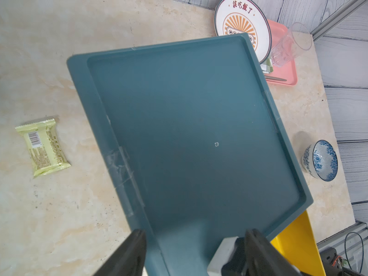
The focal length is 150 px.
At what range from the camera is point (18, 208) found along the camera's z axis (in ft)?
0.856

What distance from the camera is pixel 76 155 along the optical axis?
11.84 inches

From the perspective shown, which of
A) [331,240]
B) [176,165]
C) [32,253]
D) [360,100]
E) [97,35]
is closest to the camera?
[176,165]

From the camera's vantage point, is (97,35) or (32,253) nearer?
(32,253)

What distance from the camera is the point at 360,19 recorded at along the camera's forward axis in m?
0.522

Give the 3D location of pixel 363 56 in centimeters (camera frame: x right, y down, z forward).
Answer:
(61.7, -26.2, 51.6)

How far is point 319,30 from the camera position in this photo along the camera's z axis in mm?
618

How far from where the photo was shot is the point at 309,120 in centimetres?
53.0

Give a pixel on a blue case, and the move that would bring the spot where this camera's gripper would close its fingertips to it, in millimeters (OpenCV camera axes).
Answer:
(191, 119), offset (3, -70, 50)

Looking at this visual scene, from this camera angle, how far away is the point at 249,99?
16.7cm

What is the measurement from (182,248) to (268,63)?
1.813 ft

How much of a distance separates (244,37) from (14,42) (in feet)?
1.336

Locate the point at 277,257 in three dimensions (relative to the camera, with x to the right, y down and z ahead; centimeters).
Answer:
(4.1, 4.9, 6.4)

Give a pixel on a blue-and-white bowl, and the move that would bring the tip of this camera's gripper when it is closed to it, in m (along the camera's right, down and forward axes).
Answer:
[322,160], offset (0.445, 0.013, 0.384)

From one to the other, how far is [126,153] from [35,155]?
26.1 centimetres

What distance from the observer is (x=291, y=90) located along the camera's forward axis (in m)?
0.527

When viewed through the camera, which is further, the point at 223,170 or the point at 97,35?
the point at 97,35

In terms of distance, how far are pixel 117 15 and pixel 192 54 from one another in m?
0.337

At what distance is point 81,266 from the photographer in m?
0.269
